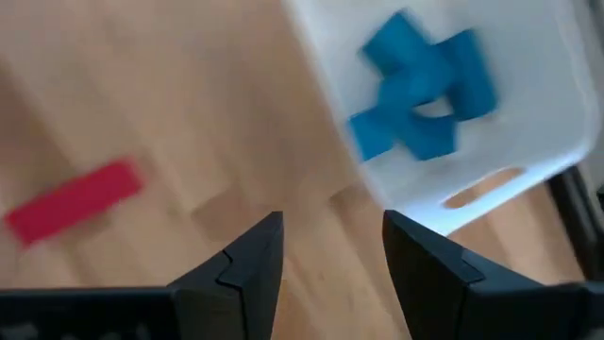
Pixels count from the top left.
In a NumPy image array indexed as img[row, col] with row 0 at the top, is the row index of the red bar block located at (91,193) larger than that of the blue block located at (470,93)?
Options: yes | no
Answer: yes
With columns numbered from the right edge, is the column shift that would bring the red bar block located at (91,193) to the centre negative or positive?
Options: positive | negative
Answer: negative
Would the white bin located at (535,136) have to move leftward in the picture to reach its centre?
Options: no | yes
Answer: yes
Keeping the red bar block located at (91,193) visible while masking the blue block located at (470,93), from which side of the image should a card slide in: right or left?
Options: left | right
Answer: right
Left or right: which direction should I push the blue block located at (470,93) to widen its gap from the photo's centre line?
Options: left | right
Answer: right
